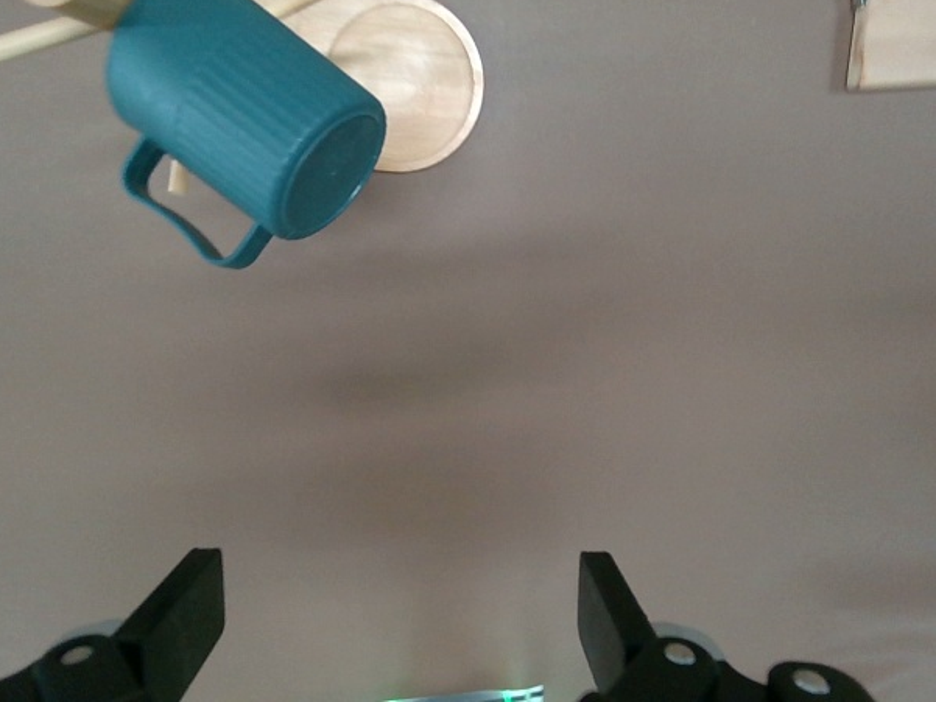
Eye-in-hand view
**What horizontal-and-vertical displacement aligns the gripper with the cup (mm)? Digits only. Use signs: + is left and up.**
(77, 152)

**What's the camera's distance to the cup (mm)? Digits only.**
241

